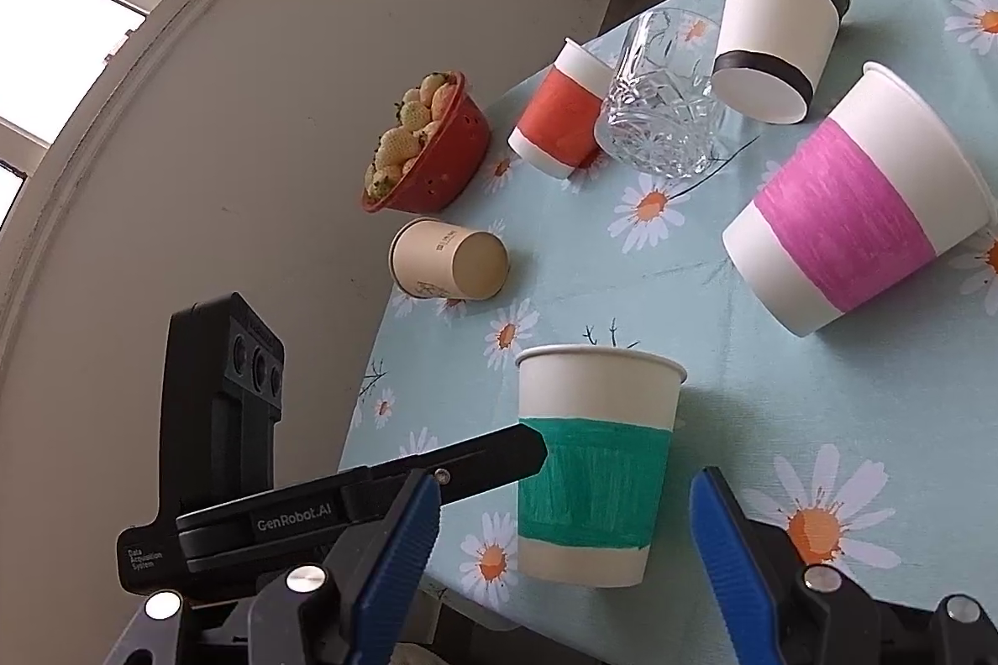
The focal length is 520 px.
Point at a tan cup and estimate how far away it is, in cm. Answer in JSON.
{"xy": [438, 259], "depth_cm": 37.2}
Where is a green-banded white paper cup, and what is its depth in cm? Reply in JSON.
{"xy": [601, 406], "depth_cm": 19.3}
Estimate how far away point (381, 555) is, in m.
0.084
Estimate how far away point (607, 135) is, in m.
0.280
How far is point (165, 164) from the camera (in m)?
0.580
